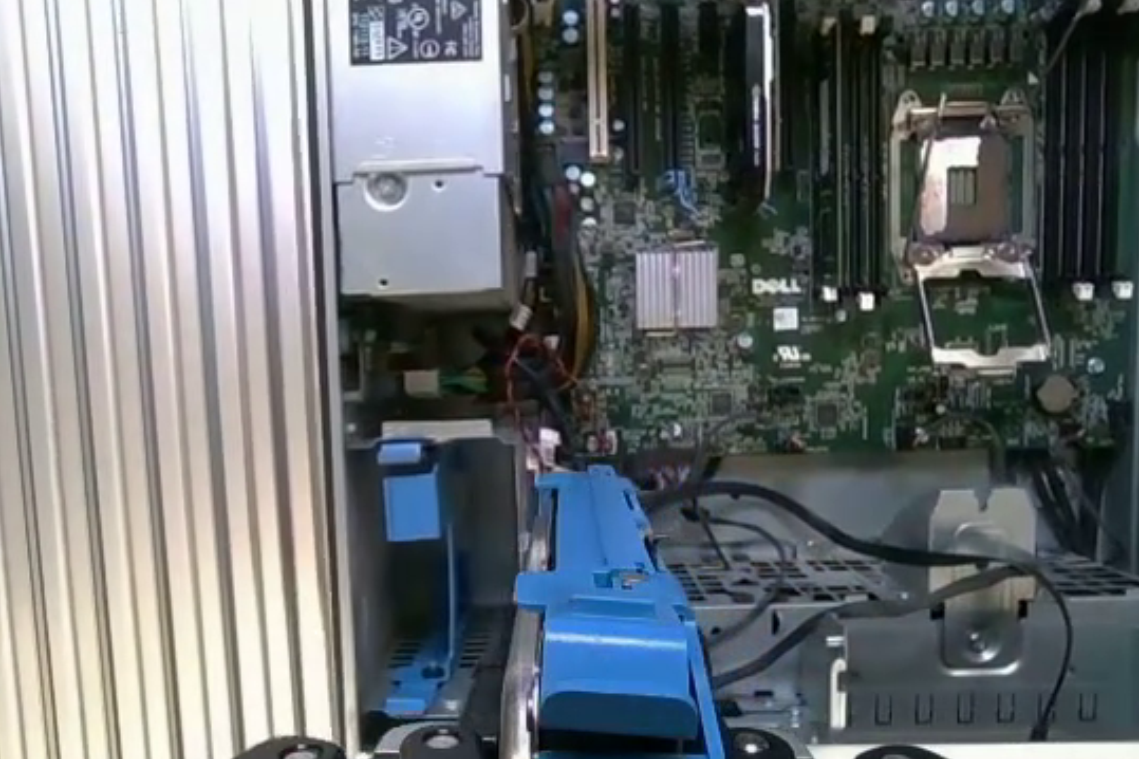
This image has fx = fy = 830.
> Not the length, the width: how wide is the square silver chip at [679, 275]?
4.4 cm
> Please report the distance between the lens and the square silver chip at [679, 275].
45.4 cm
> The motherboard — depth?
44.7 cm
